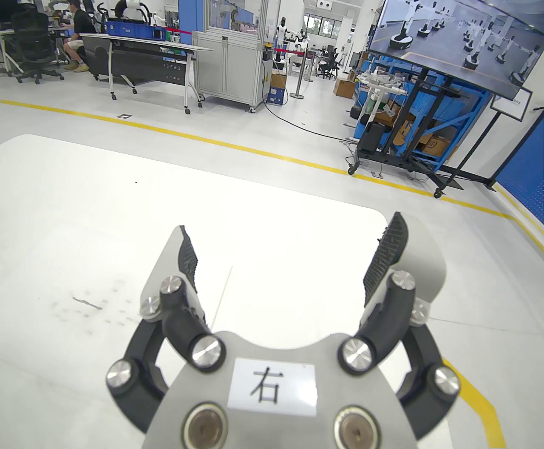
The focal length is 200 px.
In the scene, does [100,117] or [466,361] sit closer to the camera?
[466,361]

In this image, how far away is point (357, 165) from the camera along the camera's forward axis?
6.933ft

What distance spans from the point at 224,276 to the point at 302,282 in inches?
4.97

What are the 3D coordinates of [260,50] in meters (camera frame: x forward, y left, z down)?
(2.671, 0.240, -2.220)

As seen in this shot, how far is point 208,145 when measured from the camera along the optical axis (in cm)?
212.9

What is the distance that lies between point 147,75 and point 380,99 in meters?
3.166

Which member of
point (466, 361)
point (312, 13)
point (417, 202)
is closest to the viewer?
point (466, 361)

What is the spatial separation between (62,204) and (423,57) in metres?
2.403

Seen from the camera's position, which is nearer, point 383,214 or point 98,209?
point 98,209

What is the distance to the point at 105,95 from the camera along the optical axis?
2651 mm

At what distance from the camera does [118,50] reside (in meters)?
2.389

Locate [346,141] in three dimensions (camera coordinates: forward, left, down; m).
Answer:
(2.948, -1.004, -1.053)

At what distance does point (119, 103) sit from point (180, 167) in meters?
3.065

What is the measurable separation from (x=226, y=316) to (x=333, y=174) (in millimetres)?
2073

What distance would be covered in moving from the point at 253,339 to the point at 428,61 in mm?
2340

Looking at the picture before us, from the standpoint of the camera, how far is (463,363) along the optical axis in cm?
93.2

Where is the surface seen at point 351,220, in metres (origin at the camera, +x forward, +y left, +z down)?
(0.464, -0.169, 0.015)

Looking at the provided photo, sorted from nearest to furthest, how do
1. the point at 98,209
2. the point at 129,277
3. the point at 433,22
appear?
the point at 129,277 < the point at 98,209 < the point at 433,22

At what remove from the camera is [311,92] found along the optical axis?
5.164 metres

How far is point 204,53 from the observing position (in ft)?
8.884

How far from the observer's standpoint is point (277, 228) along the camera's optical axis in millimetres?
405

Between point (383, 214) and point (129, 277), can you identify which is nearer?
point (129, 277)

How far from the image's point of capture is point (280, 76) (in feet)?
11.598
